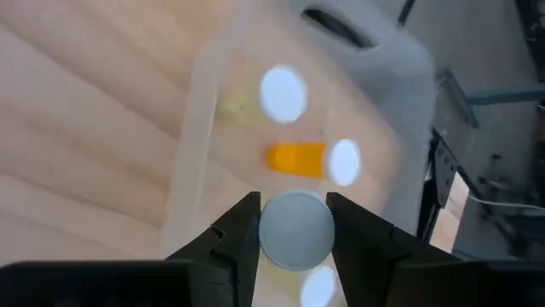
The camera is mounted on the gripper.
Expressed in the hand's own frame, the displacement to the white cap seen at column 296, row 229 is 0.002 m to the left, 0.000 m down and 0.017 m back.
